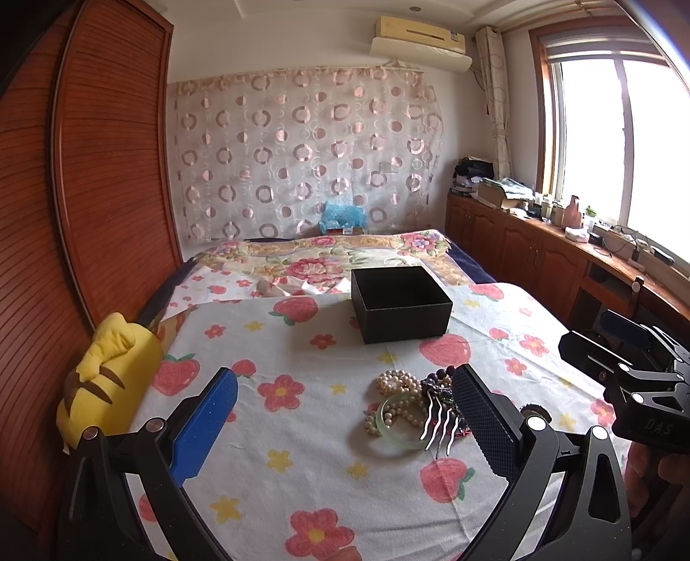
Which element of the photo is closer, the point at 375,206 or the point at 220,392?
the point at 220,392

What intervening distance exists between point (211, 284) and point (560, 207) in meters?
2.069

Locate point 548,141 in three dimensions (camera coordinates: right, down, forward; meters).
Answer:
(1.531, -1.141, 1.295)

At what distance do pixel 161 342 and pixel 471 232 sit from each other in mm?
2140

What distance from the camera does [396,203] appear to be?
7.110 ft

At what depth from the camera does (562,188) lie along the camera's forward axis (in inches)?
55.60

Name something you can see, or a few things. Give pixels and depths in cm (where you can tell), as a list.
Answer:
- green jade bangle (399,425)
- strawberry-print cloth (301,453): 22.1 cm
- yellow plush pillow (105,375)
- tall wooden wardrobe (86,194)

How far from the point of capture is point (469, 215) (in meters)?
1.934

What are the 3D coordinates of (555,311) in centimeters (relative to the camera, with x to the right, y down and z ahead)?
(120.4, 10.2, 116.2)

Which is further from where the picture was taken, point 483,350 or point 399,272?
point 399,272

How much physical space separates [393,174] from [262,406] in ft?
7.116

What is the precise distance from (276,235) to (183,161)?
1076mm

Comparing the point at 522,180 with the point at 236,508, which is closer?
the point at 236,508

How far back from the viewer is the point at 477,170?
1.878 metres

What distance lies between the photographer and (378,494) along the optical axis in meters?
0.183

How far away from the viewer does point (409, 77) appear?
1629 millimetres

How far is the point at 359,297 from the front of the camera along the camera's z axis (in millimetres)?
385

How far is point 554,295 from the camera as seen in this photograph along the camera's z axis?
1165mm
